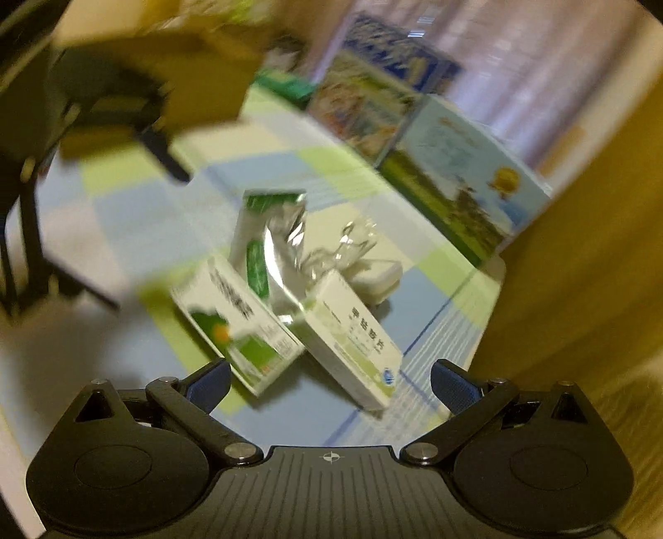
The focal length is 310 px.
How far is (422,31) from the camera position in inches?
41.75

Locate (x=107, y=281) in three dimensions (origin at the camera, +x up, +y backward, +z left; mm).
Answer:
(3, -224, 201)

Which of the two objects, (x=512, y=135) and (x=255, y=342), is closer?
(x=255, y=342)

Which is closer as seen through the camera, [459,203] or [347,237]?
[347,237]

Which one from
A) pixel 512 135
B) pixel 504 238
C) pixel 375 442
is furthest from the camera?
pixel 512 135

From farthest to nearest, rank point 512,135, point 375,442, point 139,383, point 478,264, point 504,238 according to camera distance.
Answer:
point 512,135
point 478,264
point 504,238
point 375,442
point 139,383

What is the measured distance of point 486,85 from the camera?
41.54 inches

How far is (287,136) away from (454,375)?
543mm

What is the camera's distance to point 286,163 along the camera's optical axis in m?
0.471

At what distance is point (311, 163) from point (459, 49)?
1216mm

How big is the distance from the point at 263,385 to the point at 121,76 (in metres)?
0.226

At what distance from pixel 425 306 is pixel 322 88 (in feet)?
1.620

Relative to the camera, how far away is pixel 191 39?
433mm

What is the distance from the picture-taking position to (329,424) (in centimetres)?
24.8

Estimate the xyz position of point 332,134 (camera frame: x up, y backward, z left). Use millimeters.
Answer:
(320, -605, -1)

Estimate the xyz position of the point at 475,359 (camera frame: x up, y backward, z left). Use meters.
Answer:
(-0.210, -0.789, -0.407)

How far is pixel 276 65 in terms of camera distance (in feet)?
4.399

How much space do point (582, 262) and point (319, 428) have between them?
0.651 meters

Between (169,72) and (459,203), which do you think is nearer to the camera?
(169,72)

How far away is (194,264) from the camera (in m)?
0.284

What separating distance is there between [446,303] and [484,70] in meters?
1.281

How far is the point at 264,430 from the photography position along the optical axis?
0.720ft

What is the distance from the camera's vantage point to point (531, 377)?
27.80 inches
